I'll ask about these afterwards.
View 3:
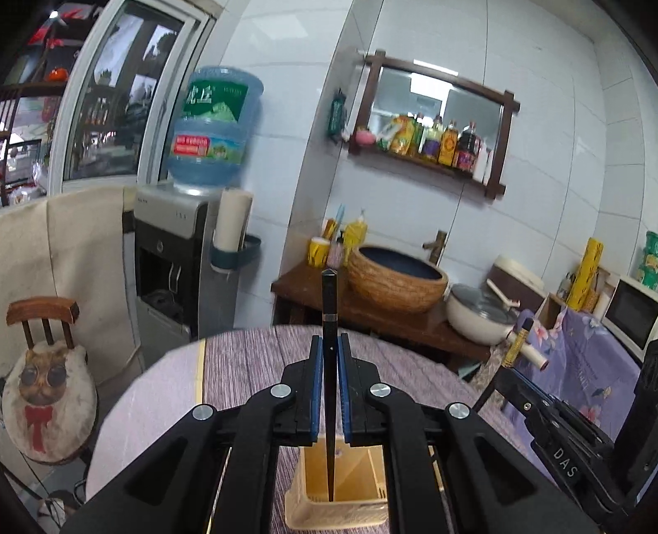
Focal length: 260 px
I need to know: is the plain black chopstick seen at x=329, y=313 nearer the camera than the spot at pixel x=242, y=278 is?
Yes
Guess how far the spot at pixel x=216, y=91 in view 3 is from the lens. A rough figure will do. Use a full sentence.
The photo places the spot at pixel x=216, y=91 in view 3 at a depth of 54 centimeters.
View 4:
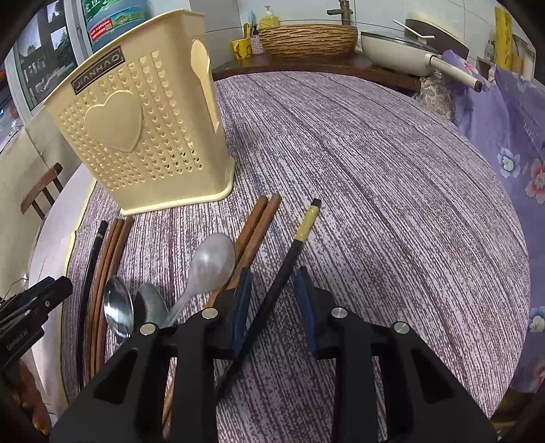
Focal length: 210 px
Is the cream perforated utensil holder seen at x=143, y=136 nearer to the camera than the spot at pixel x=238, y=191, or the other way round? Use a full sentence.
Between the cream perforated utensil holder seen at x=143, y=136 and the spot at pixel x=238, y=191, the nearer to the camera turns out to be the cream perforated utensil holder seen at x=143, y=136.
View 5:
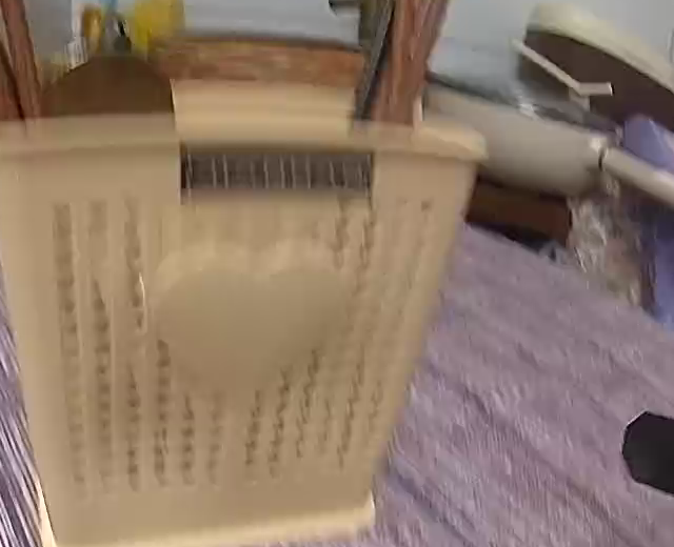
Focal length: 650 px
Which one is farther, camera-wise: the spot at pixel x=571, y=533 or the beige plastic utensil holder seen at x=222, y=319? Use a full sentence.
Between the spot at pixel x=571, y=533 and the beige plastic utensil holder seen at x=222, y=319, the object deeper in the scene is the spot at pixel x=571, y=533.
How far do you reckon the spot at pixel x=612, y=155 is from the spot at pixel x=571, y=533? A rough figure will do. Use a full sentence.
The vector from the spot at pixel x=612, y=155 to the spot at pixel x=571, y=533 has a length of 64 centimeters.
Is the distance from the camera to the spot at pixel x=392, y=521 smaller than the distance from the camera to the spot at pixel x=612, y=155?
Yes
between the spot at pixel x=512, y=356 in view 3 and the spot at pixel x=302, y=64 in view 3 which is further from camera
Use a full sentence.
In terms of distance to the camera, between the spot at pixel x=512, y=356 in view 3 and the spot at pixel x=302, y=64 in view 3 the larger belongs to the spot at pixel x=302, y=64 in view 3.
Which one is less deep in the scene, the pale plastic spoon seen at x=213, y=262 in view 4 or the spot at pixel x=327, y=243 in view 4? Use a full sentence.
Checking the pale plastic spoon seen at x=213, y=262 in view 4 against the spot at pixel x=327, y=243 in view 4, the one with less depth is the pale plastic spoon seen at x=213, y=262 in view 4.
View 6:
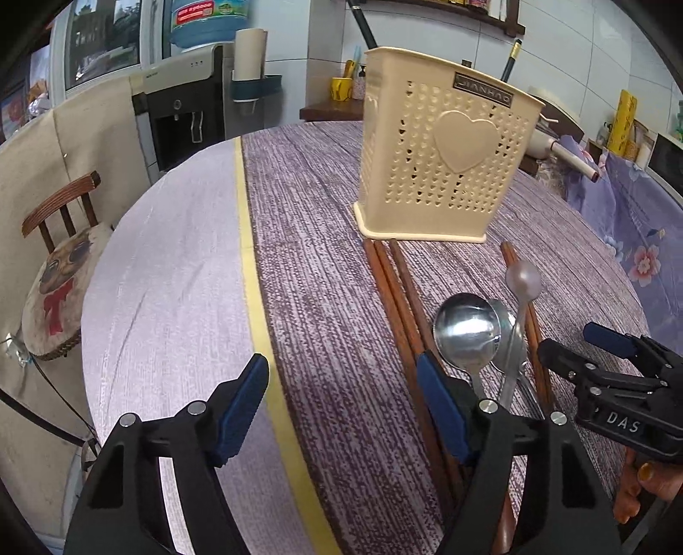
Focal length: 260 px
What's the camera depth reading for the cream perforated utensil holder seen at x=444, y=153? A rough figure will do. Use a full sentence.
The photo places the cream perforated utensil holder seen at x=444, y=153 at a depth of 16 centimeters.
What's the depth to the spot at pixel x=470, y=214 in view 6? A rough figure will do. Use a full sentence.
The camera sees the spot at pixel x=470, y=214 in view 6 at a depth of 21 centimeters.
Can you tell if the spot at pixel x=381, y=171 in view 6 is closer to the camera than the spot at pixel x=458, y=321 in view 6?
No
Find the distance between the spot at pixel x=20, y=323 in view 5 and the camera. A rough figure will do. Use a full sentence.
The spot at pixel x=20, y=323 in view 5 lies at roughly 16 centimeters from the camera.
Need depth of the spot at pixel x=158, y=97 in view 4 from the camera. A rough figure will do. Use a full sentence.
The estimated depth of the spot at pixel x=158, y=97 in view 4 from the camera is 10 centimeters.
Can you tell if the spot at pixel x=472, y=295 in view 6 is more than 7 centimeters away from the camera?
Yes
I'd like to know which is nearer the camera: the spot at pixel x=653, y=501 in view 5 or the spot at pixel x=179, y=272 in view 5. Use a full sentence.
Comparing how far the spot at pixel x=653, y=501 in view 5 and the spot at pixel x=179, y=272 in view 5 are from the camera, the nearer is the spot at pixel x=179, y=272 in view 5.
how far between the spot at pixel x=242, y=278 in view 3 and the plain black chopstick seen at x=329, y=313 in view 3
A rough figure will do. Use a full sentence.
The spot at pixel x=242, y=278 in view 3 and the plain black chopstick seen at x=329, y=313 in view 3 sit about 89 centimeters from each other.
